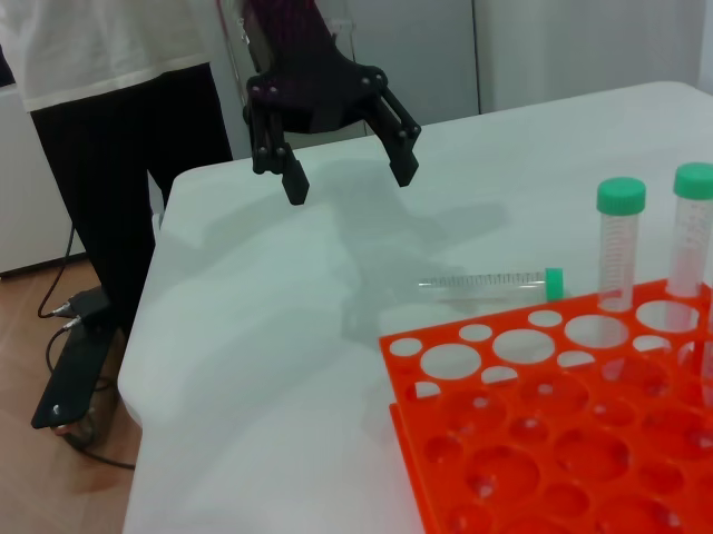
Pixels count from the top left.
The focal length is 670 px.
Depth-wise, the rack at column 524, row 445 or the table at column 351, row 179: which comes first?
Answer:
the rack
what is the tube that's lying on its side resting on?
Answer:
it's resting on the white table, just behind the red rack.
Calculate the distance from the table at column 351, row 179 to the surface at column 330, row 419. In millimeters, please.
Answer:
~357 mm
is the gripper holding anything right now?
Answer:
no, its jaws are open and empty above the table.
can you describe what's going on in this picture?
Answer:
a black robot gripper hovers over a white table that has a bright red rack and some clear plastic tubes with green caps. a person in dark trousers and a light top stands at the left. below them there's a wooden-looking floor with some black cables and equipment.
